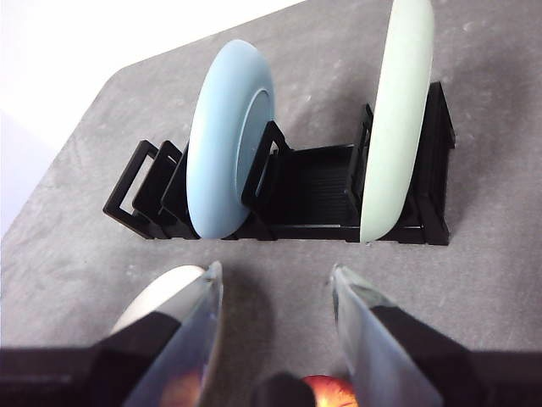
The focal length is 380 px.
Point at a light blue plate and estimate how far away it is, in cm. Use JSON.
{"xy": [229, 139], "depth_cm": 31.6}
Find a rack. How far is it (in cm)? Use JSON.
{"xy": [313, 182], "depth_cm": 44.5}
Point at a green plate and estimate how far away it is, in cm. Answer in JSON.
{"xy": [395, 110], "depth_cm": 21.8}
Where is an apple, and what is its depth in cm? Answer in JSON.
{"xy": [326, 389], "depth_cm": 25.6}
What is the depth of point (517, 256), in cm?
30.0
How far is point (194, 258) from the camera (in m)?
0.482
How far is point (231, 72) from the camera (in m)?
0.316
